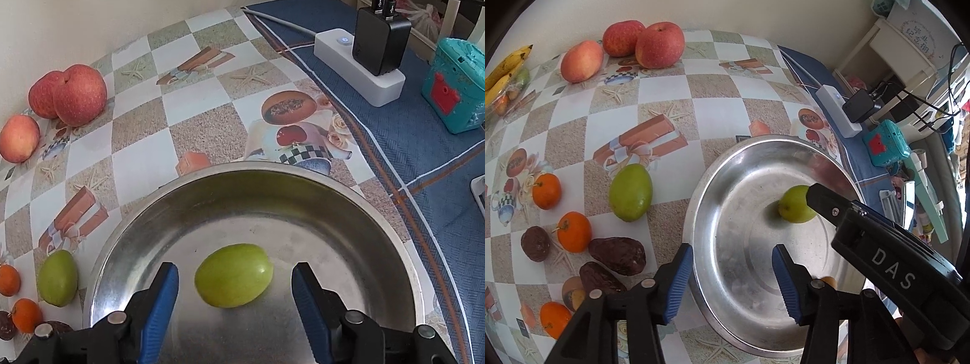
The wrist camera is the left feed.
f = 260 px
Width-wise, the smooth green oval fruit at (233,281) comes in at 4.9 centimeters.
